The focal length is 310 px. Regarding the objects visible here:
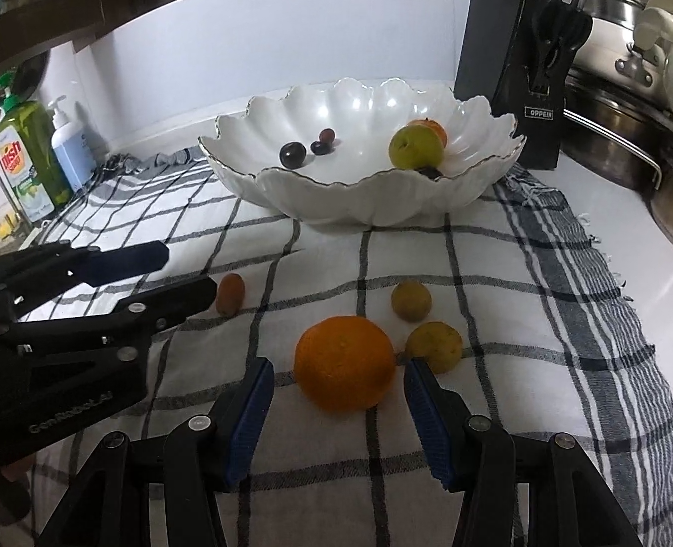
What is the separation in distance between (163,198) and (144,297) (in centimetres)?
25.6

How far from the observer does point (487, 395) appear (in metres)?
0.132

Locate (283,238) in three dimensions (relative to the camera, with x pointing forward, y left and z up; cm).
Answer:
(23.3, 4.0, 2.7)

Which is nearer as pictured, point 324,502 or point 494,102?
point 324,502

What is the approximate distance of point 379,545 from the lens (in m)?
0.089

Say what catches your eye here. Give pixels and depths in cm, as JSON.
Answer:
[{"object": "checked cloth", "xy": [314, 436], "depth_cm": 12.8}]

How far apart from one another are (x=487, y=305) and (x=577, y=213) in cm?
17.2

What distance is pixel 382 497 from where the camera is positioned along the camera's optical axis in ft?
0.344

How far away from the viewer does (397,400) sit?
0.137m

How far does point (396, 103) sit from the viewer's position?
0.337 meters

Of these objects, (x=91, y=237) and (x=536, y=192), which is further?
(x=91, y=237)

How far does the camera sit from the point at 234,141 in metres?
0.280

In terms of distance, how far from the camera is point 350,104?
13.75 inches

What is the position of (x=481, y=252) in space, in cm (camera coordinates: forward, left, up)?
(20.2, -10.3, 1.5)

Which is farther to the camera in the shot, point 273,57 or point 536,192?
point 273,57

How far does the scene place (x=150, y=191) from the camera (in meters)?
0.337

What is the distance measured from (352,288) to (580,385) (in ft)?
0.495

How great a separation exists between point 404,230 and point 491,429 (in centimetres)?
17.1
